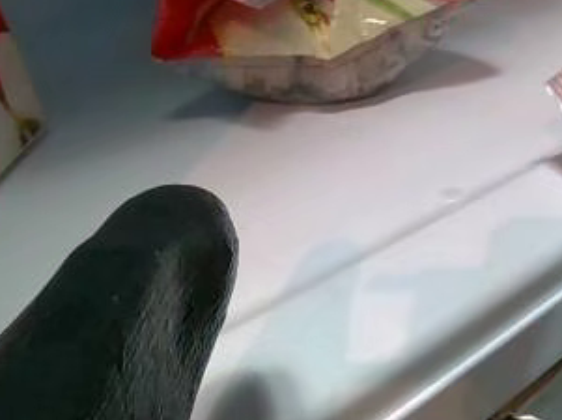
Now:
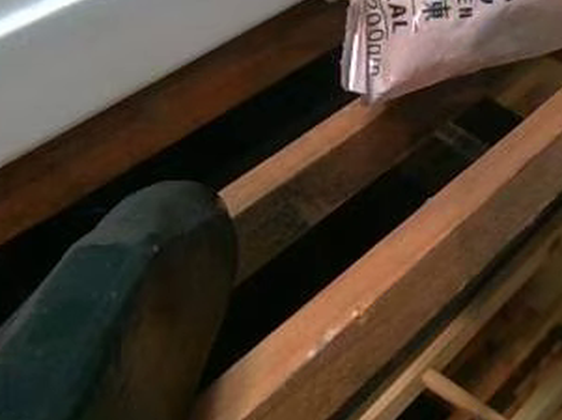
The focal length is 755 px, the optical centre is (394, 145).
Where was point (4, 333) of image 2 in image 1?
on the gripper
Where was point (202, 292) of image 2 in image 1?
on the gripper
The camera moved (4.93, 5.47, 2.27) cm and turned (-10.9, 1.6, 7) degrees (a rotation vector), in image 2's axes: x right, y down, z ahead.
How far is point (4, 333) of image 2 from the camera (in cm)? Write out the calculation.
Same point in image 1: it moves with the camera, so can't triangulate
Depth ≈ 6.6 cm
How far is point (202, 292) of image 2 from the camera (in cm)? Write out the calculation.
Same point in image 1: it moves with the camera, so can't triangulate
Depth ≈ 9.6 cm
